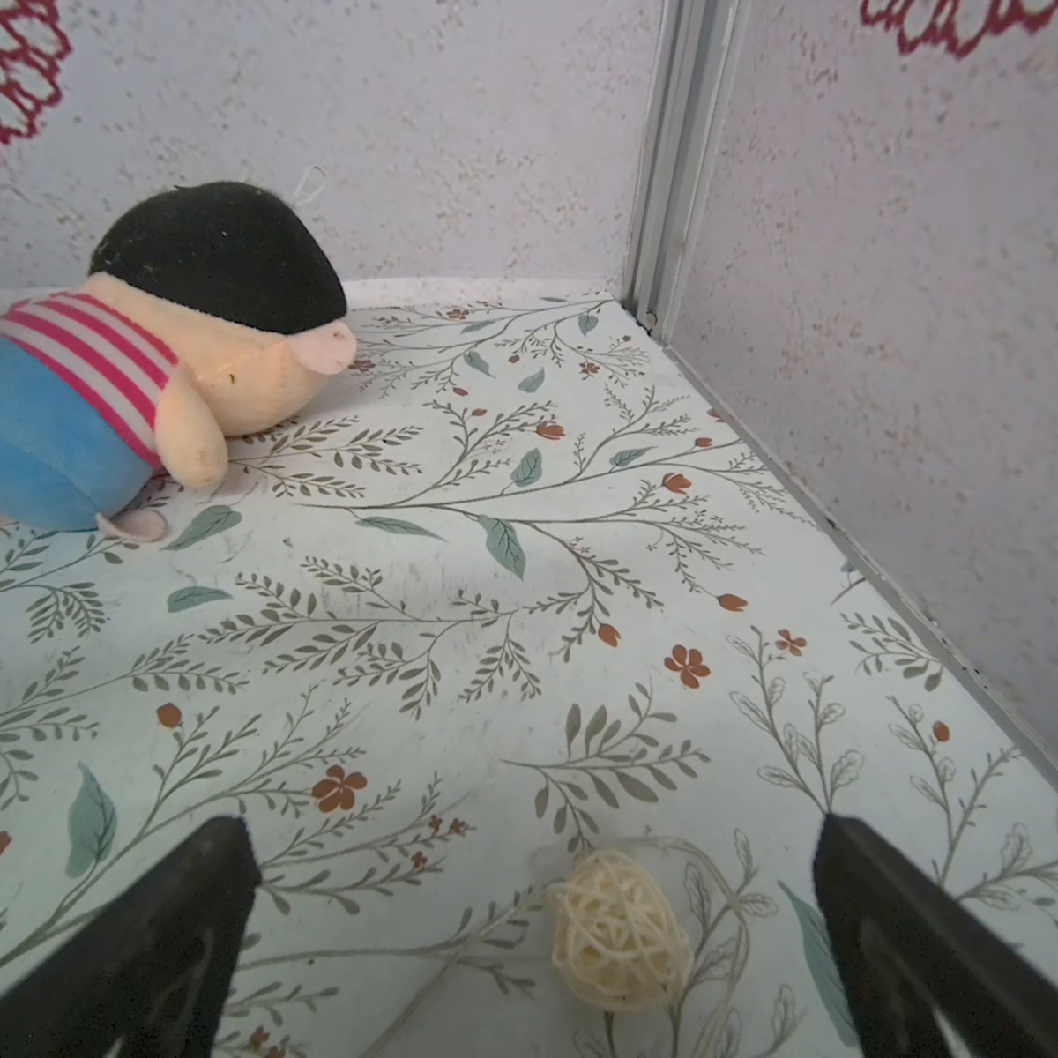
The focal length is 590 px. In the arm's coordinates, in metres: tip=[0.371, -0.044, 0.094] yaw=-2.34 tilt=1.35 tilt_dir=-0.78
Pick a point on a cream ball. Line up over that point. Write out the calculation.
Cream ball: pixel (618, 929)
Where the gripper would land: (525, 1009)
Offset right in the picture ≈ 0.021 m
Offset up in the picture ≈ 0.009 m
Picture right, in the arm's axes = (cos(yaw), sin(yaw)) = (cos(-2.34), sin(-2.34)) = (-0.696, -0.718)
Picture up, in the arm's axes = (-sin(yaw), cos(yaw)) = (0.718, -0.696)
Move = offset right · picture right + offset up · picture up = 0.021 · (-0.696, -0.718) + 0.009 · (0.718, -0.696) = (-0.008, -0.021) m
New position = tip + move = (0.371, -0.044) + (-0.008, -0.021) = (0.363, -0.065) m
Distance to move = √((-0.008)² + (-0.021)²) = 0.022 m
Lined up already (within 0.02 m)? 0.022 ≥ 0.02, so no
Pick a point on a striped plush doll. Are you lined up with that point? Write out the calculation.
Striped plush doll: pixel (127, 365)
Where the gripper would land: (525, 1009)
Offset right in the picture ≈ -0.161 m
Offset up in the picture ≈ 0.169 m
Picture right, in the arm's axes = (cos(yaw), sin(yaw)) = (cos(-2.34), sin(-2.34)) = (-0.696, -0.718)
Picture up, in the arm's axes = (-sin(yaw), cos(yaw)) = (0.718, -0.696)
Move = offset right · picture right + offset up · picture up = -0.161 · (-0.696, -0.718) + 0.169 · (0.718, -0.696) = (0.233, -0.002) m
New position = tip + move = (0.371, -0.044) + (0.233, -0.002) = (0.604, -0.046) m
Distance to move = √(0.233² + (-0.002)²) = 0.233 m
Lined up (within 0.02 m)? 0.233 ≥ 0.02, so no
